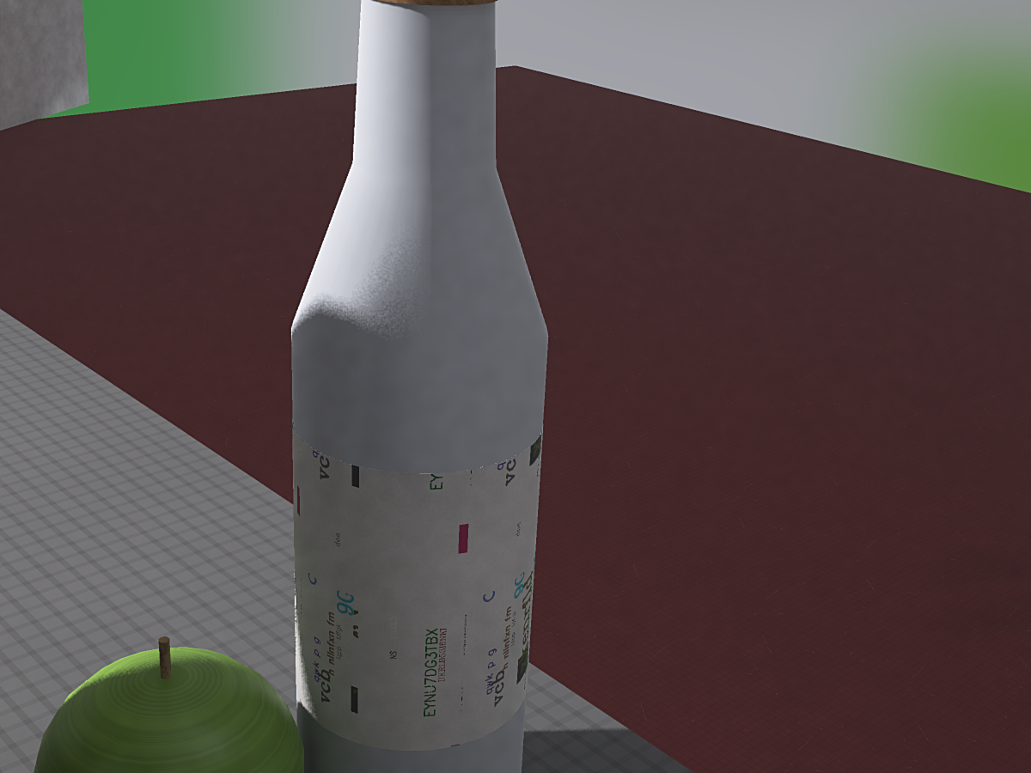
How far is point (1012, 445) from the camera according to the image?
2773mm

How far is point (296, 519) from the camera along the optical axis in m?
0.337

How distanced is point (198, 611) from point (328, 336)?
190mm

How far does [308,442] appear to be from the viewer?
12.65 inches

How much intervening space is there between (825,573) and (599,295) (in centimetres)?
136.0

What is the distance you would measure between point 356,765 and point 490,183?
0.480 feet

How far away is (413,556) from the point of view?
31.9 centimetres

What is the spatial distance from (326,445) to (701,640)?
71.70 inches

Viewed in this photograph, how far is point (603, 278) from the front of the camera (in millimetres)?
3610

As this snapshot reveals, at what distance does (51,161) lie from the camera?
4415 millimetres

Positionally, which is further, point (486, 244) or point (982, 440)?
point (982, 440)

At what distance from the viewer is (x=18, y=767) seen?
0.388 meters

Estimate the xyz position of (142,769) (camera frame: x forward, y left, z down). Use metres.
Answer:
(0.312, 0.083, 0.085)

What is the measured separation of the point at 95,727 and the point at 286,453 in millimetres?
2287

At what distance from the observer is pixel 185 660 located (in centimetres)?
33.8

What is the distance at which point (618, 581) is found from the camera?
7.268 feet

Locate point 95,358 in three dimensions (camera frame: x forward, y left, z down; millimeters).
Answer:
(2954, 884, -59)

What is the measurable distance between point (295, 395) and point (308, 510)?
2.7 cm

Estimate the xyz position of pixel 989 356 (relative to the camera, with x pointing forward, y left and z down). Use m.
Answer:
(3.223, -1.089, -0.068)

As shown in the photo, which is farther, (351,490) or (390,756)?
(390,756)

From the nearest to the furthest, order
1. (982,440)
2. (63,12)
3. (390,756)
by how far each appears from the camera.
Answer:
1. (390,756)
2. (982,440)
3. (63,12)

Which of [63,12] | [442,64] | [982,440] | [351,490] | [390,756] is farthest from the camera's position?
[63,12]

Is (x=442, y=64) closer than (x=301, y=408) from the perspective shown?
Yes
